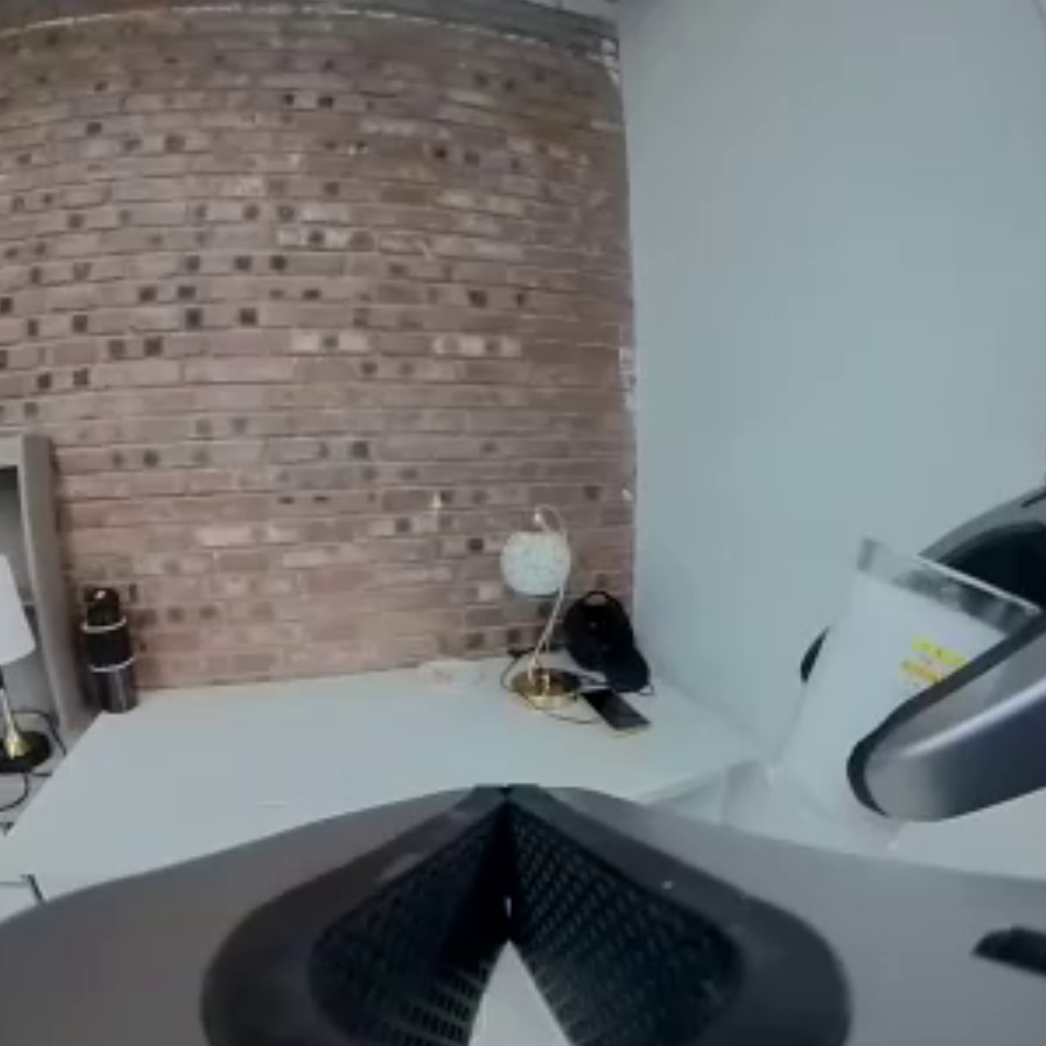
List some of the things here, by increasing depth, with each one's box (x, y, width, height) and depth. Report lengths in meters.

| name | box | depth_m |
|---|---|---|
| paper towel roll | [777, 542, 255, 305] | 0.115 |
| black bottle | [80, 588, 56, 126] | 0.889 |
| white table lamp | [500, 507, 81, 200] | 0.940 |
| black bag | [560, 591, 91, 102] | 1.177 |

